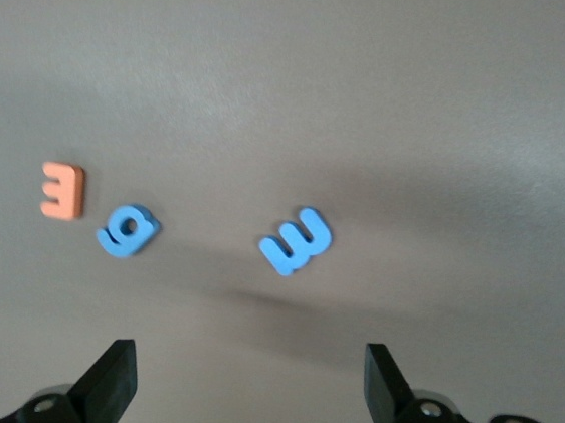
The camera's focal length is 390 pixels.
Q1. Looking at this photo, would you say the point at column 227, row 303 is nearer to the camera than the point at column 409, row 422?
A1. nope

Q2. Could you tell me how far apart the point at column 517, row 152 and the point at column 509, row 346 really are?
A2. 10.6 centimetres

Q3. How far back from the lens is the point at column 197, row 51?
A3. 20.7 centimetres

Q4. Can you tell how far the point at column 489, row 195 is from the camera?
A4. 20.4 centimetres

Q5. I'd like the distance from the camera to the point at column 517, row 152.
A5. 19.9 centimetres

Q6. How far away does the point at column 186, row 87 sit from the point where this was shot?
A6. 21.1 centimetres

